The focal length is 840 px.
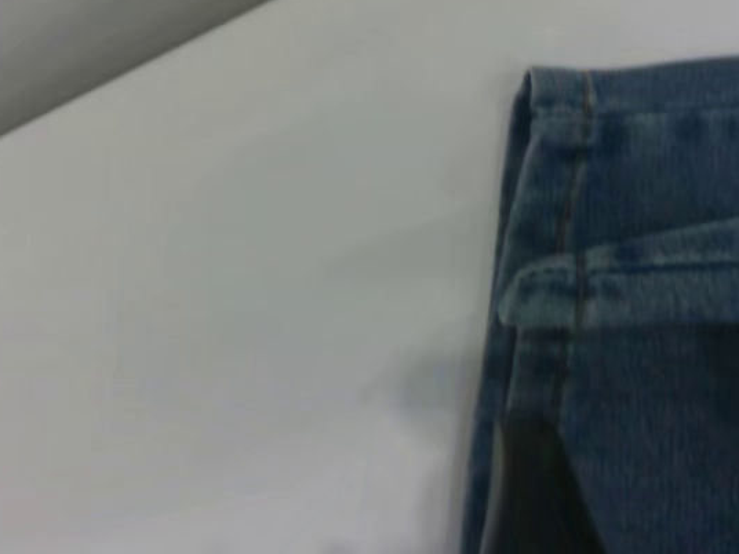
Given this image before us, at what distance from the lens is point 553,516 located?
0.095 meters

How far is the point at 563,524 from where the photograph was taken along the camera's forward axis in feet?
0.307

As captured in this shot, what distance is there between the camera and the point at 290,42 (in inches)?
11.43

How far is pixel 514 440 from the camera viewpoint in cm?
11.4

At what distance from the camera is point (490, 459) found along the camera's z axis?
22.5 cm

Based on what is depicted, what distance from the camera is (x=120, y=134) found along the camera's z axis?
297 millimetres

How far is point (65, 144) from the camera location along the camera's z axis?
0.990 feet

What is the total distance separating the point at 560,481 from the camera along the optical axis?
0.103m
